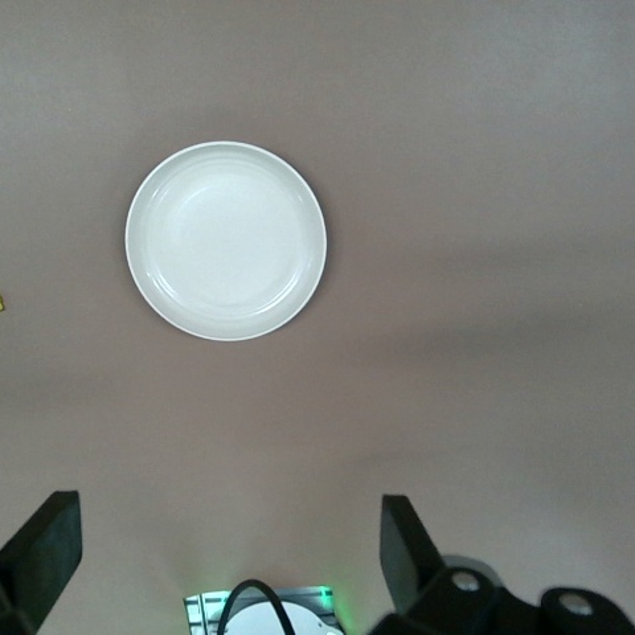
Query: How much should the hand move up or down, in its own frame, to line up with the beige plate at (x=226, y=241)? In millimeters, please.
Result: You'd move 97 mm up.
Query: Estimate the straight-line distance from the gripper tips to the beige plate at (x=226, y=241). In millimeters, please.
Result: Close to 389 mm.
